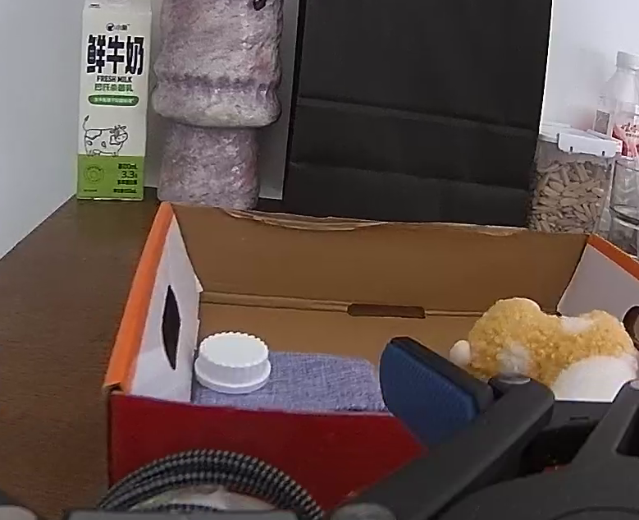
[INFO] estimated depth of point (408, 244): 43.4 cm.
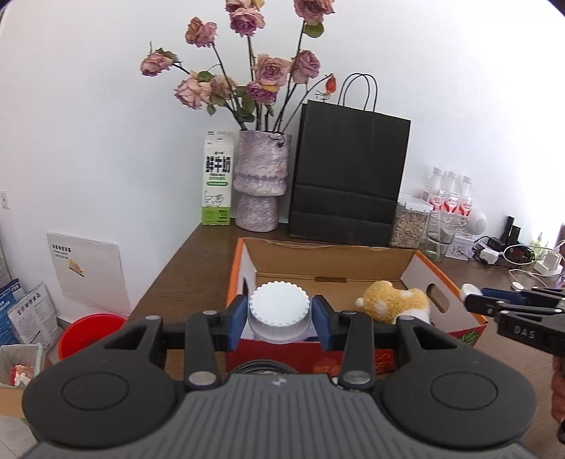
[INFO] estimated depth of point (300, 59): 42.9 cm.
